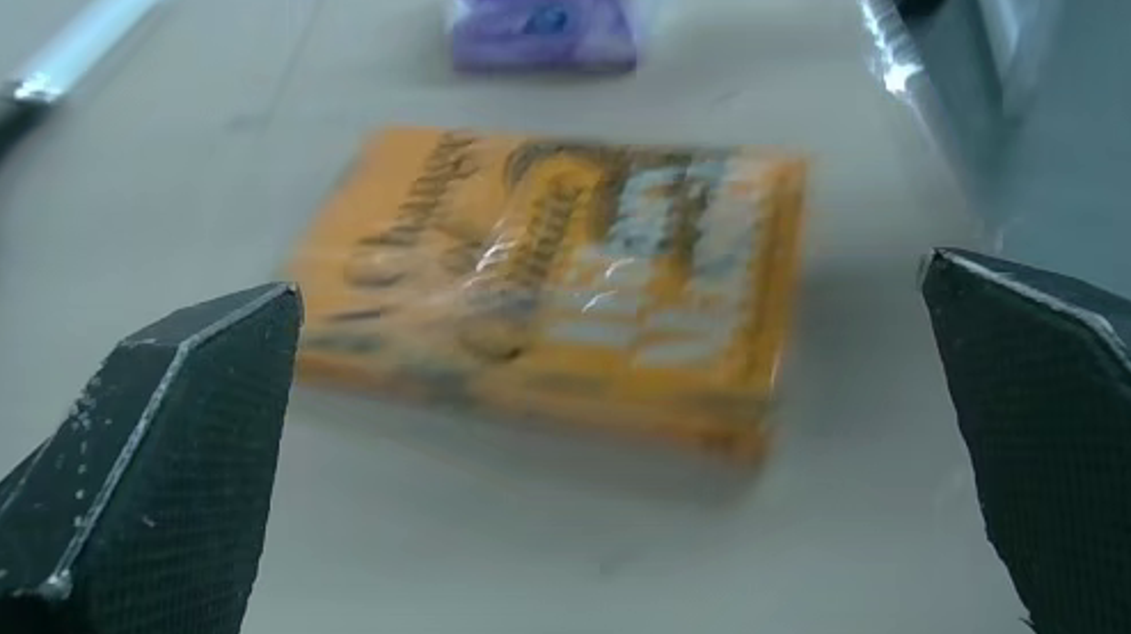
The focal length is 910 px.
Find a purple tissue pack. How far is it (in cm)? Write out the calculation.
Pixel: (539, 3)
Edges: (454, 8), (646, 8)
Size in pixels = 646 - 454 = 192 px
Physical size: about 12.2 cm
Distance from the camera = focal length * physical size / size in pixels = 910 * 12.2 / 192 = 57.8 cm
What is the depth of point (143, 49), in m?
0.656
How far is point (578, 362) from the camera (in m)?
0.360
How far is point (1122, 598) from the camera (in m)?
0.067
